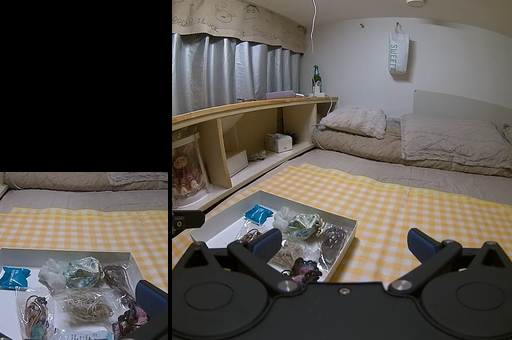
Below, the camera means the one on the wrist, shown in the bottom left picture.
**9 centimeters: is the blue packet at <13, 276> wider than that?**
Nope

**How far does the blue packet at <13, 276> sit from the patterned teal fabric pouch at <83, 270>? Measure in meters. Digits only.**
0.152

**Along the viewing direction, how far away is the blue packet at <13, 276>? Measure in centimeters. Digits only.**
44.7

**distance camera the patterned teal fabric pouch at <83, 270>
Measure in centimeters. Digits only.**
42.7

